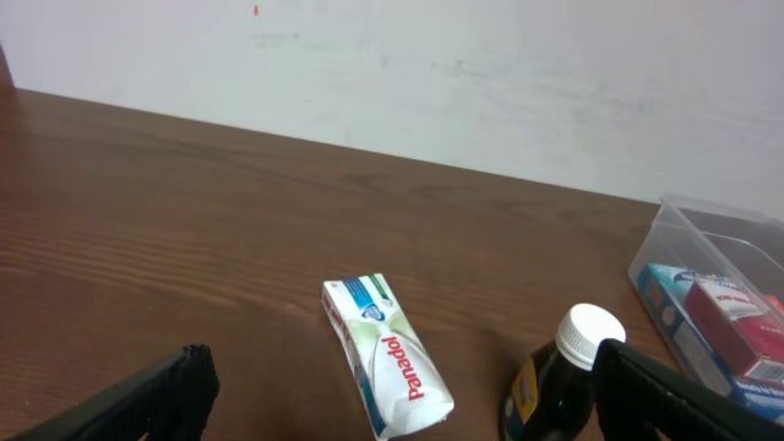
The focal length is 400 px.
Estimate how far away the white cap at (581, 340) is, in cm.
22.2
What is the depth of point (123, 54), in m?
0.556
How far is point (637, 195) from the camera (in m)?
0.638
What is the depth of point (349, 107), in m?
0.582
